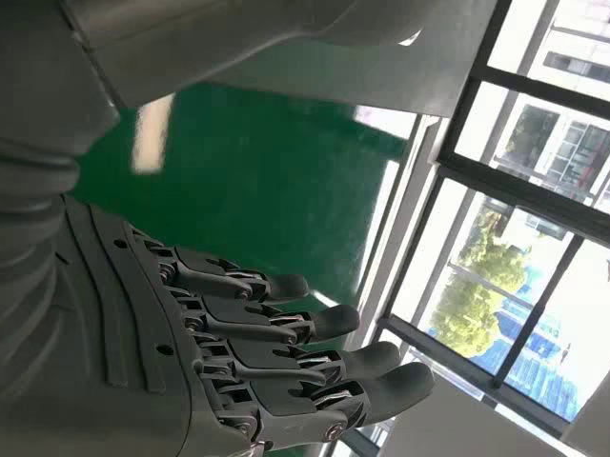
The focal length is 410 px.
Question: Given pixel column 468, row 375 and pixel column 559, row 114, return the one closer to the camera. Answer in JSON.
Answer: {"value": "pixel column 559, row 114"}

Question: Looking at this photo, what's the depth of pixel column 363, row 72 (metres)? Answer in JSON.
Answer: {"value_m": 0.46}

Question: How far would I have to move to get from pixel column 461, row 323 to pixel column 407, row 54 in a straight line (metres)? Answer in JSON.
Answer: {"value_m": 2.44}

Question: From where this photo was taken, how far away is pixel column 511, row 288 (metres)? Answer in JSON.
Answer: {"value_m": 2.40}

